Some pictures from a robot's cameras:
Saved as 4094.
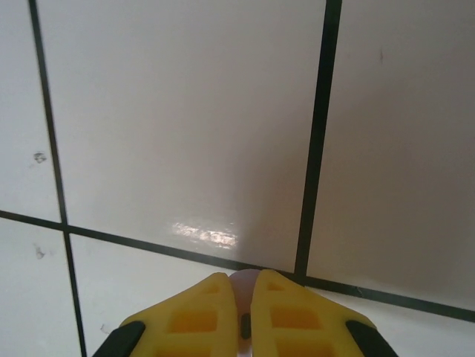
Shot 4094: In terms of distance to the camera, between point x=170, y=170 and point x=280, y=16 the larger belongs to point x=170, y=170.
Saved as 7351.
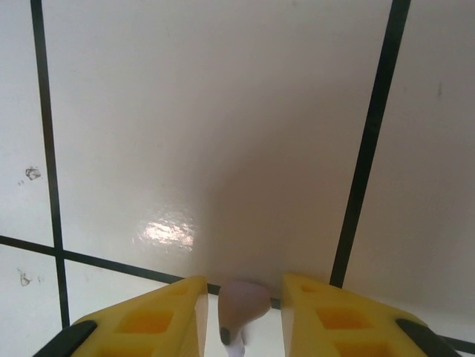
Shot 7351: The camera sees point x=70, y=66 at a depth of 8.9 centimetres.
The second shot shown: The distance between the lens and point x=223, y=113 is 8.3 centimetres.
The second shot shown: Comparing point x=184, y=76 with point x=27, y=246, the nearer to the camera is point x=184, y=76.
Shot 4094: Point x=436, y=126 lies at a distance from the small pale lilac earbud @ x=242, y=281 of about 7.2 centimetres.
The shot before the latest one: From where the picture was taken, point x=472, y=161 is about 7.5 centimetres away.
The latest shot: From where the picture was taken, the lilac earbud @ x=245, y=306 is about 9.2 centimetres away.
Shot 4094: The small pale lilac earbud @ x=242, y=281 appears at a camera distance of 9.8 centimetres.
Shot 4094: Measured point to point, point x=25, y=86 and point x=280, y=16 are 9.8 centimetres apart.
